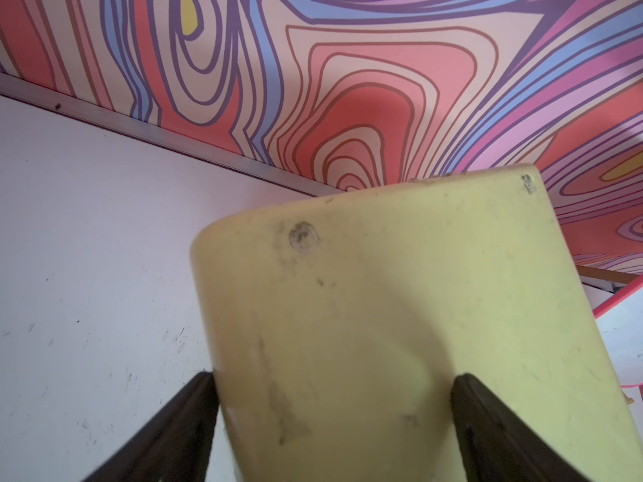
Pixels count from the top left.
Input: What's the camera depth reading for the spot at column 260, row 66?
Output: 24.7 centimeters.
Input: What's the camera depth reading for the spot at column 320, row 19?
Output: 20.7 centimeters.
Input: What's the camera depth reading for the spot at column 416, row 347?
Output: 9.6 centimeters.
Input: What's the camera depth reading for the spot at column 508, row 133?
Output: 27.6 centimeters.
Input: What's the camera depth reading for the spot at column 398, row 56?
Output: 22.2 centimeters.
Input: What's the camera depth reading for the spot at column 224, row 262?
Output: 8.9 centimeters.
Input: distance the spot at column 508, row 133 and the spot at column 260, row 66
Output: 26.2 centimeters.
